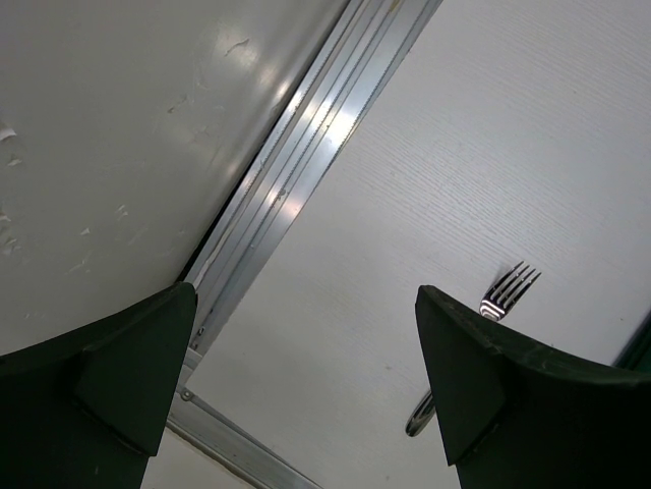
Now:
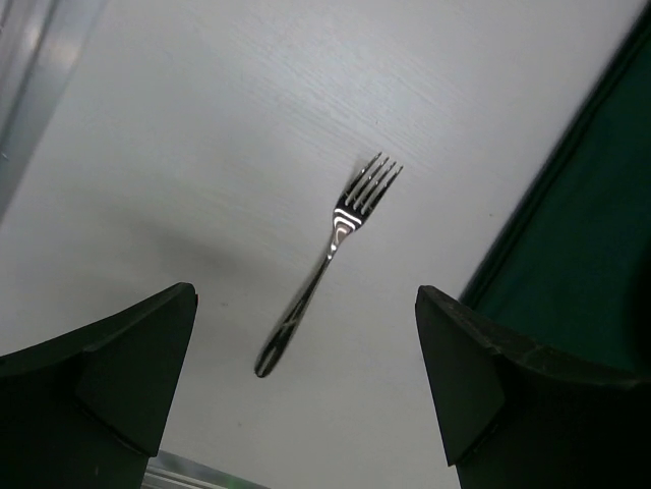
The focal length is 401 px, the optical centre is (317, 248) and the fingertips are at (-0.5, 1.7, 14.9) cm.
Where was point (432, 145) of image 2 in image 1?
[566, 258]
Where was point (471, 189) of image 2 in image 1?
[603, 297]
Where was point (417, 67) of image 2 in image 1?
[552, 200]
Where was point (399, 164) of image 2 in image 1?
[538, 271]
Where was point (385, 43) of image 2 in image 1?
[526, 183]
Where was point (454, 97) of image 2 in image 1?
[584, 223]
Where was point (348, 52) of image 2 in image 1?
[497, 188]
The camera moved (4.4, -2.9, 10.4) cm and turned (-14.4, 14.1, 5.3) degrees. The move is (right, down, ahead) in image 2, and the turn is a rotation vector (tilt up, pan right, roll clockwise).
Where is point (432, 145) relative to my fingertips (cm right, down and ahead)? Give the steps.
Match in image 1: (566, 258)
Lens distortion: small, but there's too little parallax to triangulate reliably
Estimated depth: about 29.1 cm
Right of the camera = (x - centre x) * depth / focal length = (432 - 317) * 29.1 / 401 = 8.3 cm
Down from the camera = (y - centre y) * depth / focal length = (145 - 248) * 29.1 / 401 = -7.5 cm
From the fingertips = (right, down, depth) - fingertips = (8.3, -7.5, 29.1) - (-0.5, 1.7, 14.9) = (8.8, -9.2, 14.2) cm
If I closed now, would that point be between the fingertips? no
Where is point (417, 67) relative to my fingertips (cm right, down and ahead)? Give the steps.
Match in image 1: (552, 200)
Lens distortion: small
With the camera's turn undone = (552, 200) rotated by (14.4, -14.1, -5.3) degrees = (435, 86)
Disparity in y = 86 - 67 = 19 px
Pixels from centre = 86 - 248 = -162 px
Depth = (focal length * move down - pixels from centre * move ahead) / disparity = (401 * (-2.9) - (-162) * 10.4) / 19 = (-1162.9 - (-1684.8)) / 19 = 521.9 / 19 = 27.5 cm
Right of the camera = (x - centre x) * depth / focal length = (417 - 317) * 27.5 / 401 = 6.9 cm
Down from the camera = (y - centre y) * depth / focal length = (67 - 248) * 27.5 / 401 = -12.4 cm
From the fingertips = (right, down, depth) - fingertips = (6.9, -12.4, 27.5) - (-0.5, 1.7, 14.9) = (7.4, -14.1, 12.6) cm
If I closed now, would that point be between the fingertips? no
